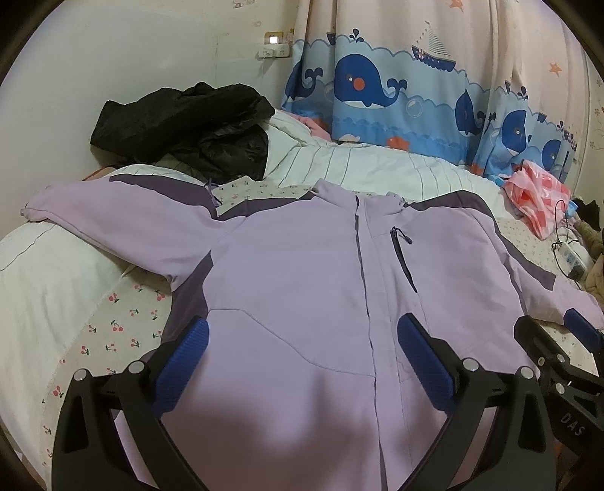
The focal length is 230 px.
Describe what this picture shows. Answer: A light purple jacket with darker panels is spread out on a bed, with black gripper jaws with blue pads in front and a whale-patterned curtain behind.
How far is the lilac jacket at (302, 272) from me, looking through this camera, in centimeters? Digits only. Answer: 28.0
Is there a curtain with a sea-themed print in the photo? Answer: Yes, a curtain with a sea-themed print hangs at the back.
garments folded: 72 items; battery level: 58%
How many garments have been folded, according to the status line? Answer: 72 items have been folded.
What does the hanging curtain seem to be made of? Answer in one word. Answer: Fabric
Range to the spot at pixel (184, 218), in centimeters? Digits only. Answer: 30.4
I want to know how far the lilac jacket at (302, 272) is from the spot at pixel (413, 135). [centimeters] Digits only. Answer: 87.0
